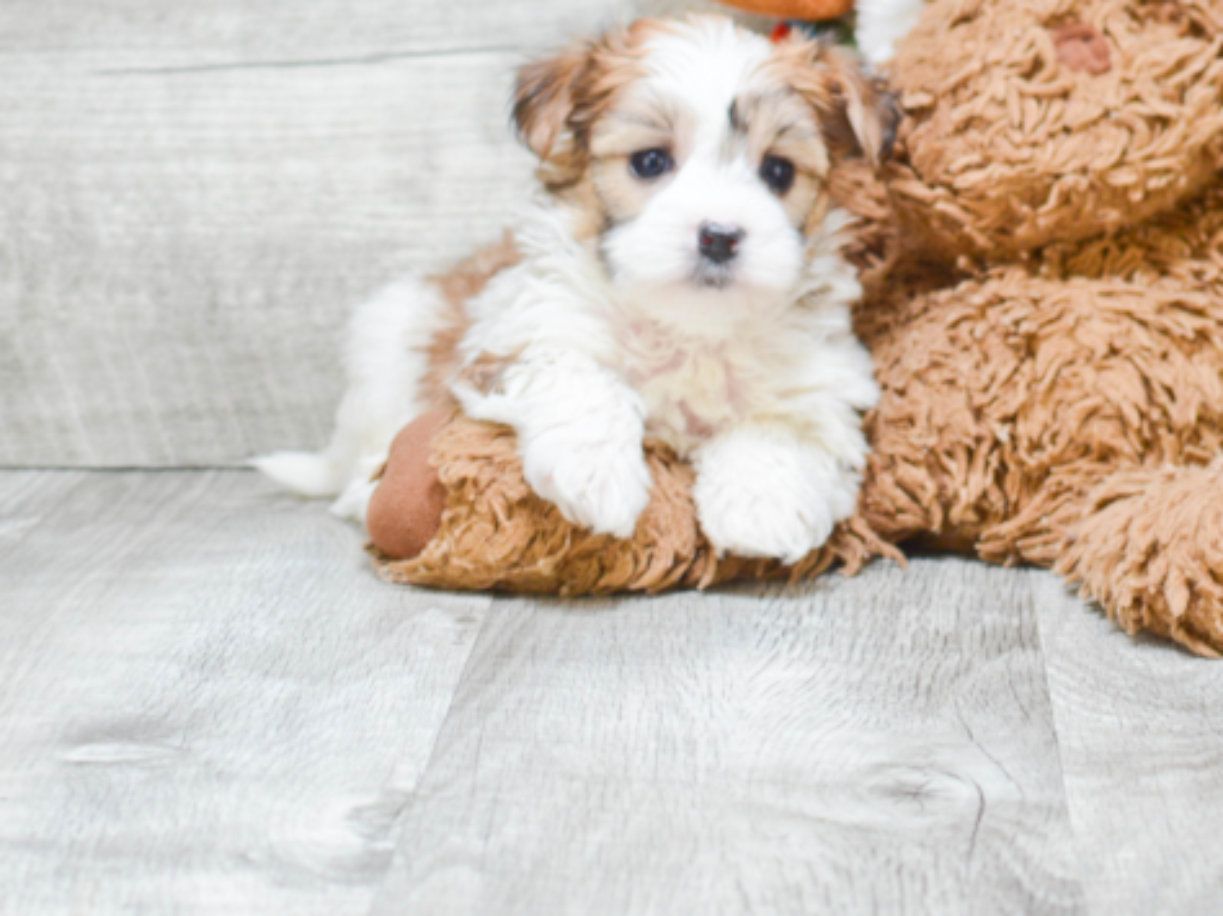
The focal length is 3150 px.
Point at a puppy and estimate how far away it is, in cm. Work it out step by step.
Pixel: (654, 292)
Opposite edges: (354, 519), (875, 91)
Span in pixels = sqrt((875 - 354)**2 + (519 - 91)**2) = 674 px
Physical span ~ 22.2 cm
Distance from the camera = focal length * physical span / span in pixels = 3150 * 22.2 / 674 = 103.8 cm
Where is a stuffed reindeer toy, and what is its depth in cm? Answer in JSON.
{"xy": [1105, 212], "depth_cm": 105.9}
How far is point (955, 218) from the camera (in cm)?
106.2
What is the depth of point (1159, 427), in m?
1.057
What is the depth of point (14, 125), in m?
1.200
